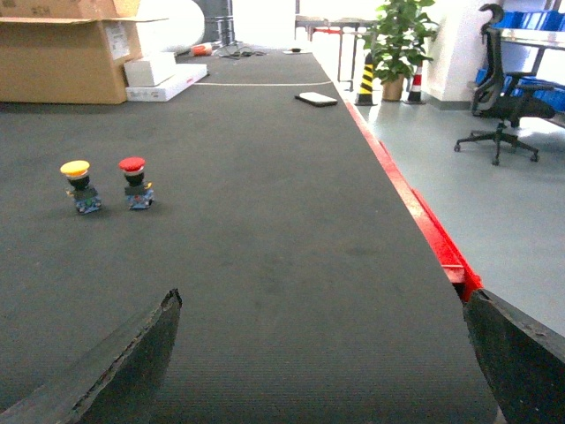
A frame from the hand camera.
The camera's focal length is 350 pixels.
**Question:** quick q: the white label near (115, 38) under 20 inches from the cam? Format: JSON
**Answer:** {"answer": false}

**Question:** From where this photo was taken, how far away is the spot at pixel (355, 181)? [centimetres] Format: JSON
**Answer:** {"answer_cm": 69.6}

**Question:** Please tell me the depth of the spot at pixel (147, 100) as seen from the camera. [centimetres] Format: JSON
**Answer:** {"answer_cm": 123.3}

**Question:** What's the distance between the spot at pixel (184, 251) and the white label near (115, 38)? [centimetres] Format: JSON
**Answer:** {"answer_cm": 100.7}

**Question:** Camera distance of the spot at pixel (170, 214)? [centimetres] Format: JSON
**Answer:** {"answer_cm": 57.3}

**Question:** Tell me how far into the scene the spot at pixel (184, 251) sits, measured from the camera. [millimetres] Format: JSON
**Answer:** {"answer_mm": 488}

